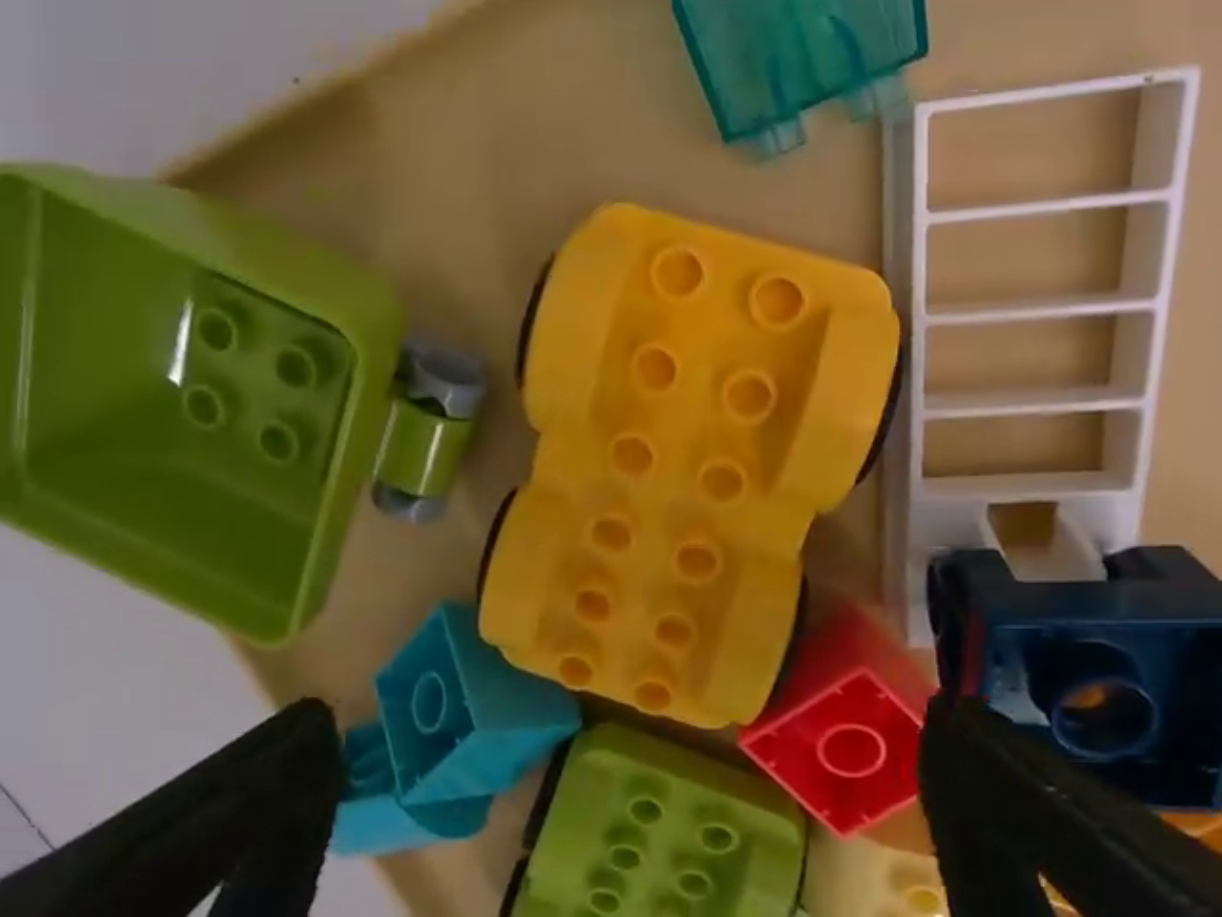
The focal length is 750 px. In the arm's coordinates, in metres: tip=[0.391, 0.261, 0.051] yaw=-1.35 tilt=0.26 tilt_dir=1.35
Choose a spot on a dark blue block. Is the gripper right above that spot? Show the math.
Dark blue block: pixel (1096, 669)
Where the gripper would land: (685, 584)
Offset right in the picture: about 0.060 m
Offset up in the picture: about 0.003 m
Picture right, in the arm's axes = (cos(yaw), sin(yaw)) = (cos(-1.35), sin(-1.35)) = (0.219, -0.976)
Picture up, in the arm's axes = (-sin(yaw), cos(yaw)) = (0.976, 0.219)
Move = offset right * picture right + offset up * picture up = 0.060 * (0.219, -0.976) + 0.003 * (0.976, 0.219) = (0.016, -0.058) m
New position = tip + move = (0.391, 0.261) + (0.016, -0.058) = (0.407, 0.203) m
Length of the move = sqrt(0.016^2 + (-0.058)^2) = 0.060 m
Lined up (within 0.02 m)? 0.060 >= 0.02, so no
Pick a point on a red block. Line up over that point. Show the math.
Red block: pixel (841, 721)
Where the gripper would land: (685, 584)
Offset right in the picture: about 0.029 m
Offset up in the picture: about -0.029 m
Picture right, in the arm's axes = (cos(yaw), sin(yaw)) = (cos(-1.35), sin(-1.35)) = (0.219, -0.976)
Picture up, in the arm's axes = (-sin(yaw), cos(yaw)) = (0.976, 0.219)
Move = offset right * picture right + offset up * picture up = 0.029 * (0.219, -0.976) + (-0.029) * (0.976, 0.219) = (-0.022, -0.035) m
New position = tip + move = (0.391, 0.261) + (-0.022, -0.035) = (0.369, 0.226) m
Length of the move = sqrt((-0.022)^2 + (-0.035)^2) = 0.041 m
Lined up before moving (within 0.02 m)? 0.041 >= 0.02, so no
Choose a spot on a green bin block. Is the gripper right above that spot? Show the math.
Green bin block: pixel (191, 402)
Where the gripper would land: (685, 584)
Offset right in the picture: about -0.092 m
Offset up in the picture: about 0.030 m
Picture right, in the arm's axes = (cos(yaw), sin(yaw)) = (cos(-1.35), sin(-1.35)) = (0.219, -0.976)
Picture up, in the arm's axes = (-sin(yaw), cos(yaw)) = (0.976, 0.219)
Move = offset right * picture right + offset up * picture up = -0.092 * (0.219, -0.976) + 0.030 * (0.976, 0.219) = (0.009, 0.096) m
New position = tip + move = (0.391, 0.261) + (0.009, 0.096) = (0.400, 0.357) m
Length of the move = sqrt(0.009^2 + 0.096^2) = 0.096 m
Lined up (within 0.02 m)? 0.096 >= 0.02, so no
